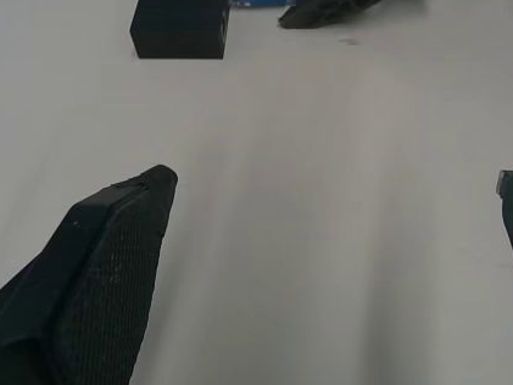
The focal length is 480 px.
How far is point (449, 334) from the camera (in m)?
0.168
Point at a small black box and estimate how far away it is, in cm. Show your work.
Pixel: (180, 17)
Endpoints: (135, 10), (228, 10)
Apparent span = 228 − 135 = 93 px
Actual span ≈ 4.6 cm
Distance = focal length × actual span ÷ apparent span = 480 × 4.6 ÷ 93 = 23.7 cm
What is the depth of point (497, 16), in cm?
25.7
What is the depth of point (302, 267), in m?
0.182
